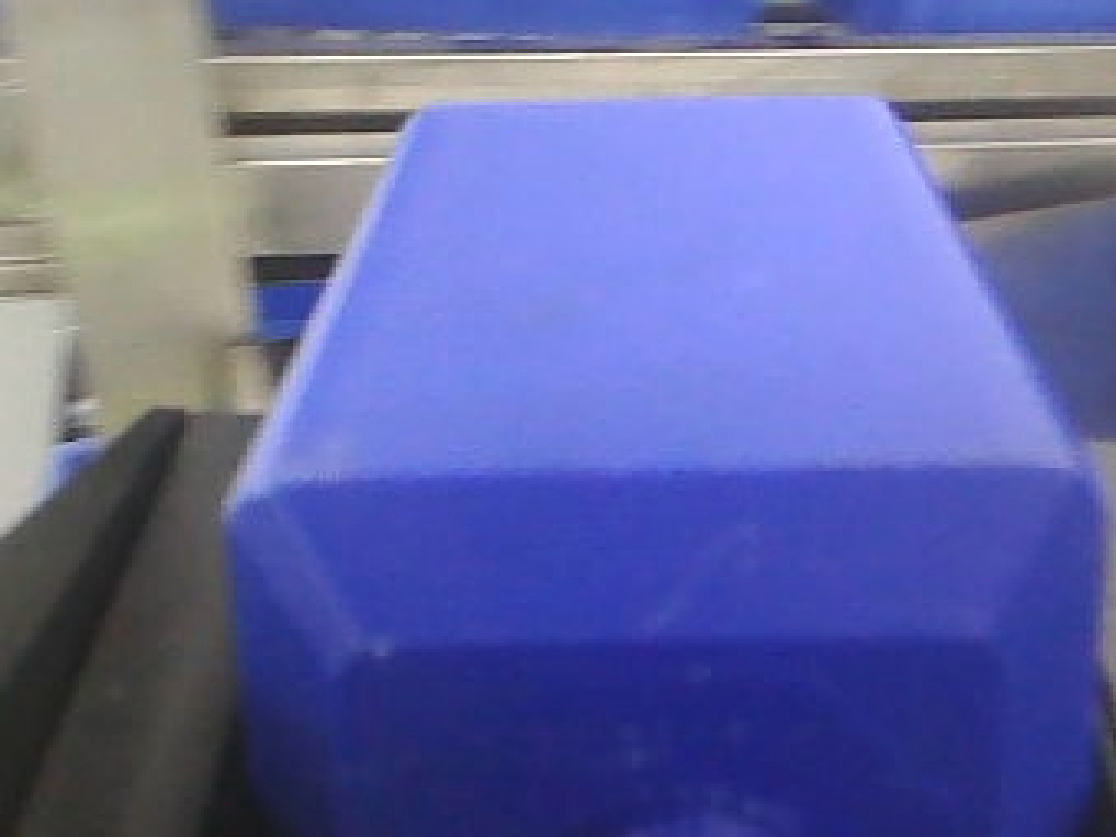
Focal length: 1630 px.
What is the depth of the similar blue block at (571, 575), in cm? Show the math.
Real size ≈ 4.1 cm
Edges: (238, 575), (1101, 575)
Size in pixels = 1101 − 238 = 863 px
Depth = focal length × real size / size in pixels = 1630 × 4.1 / 863 = 7.7 cm
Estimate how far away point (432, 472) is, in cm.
7.6
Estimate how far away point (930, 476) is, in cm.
7.5
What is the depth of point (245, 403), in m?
0.597
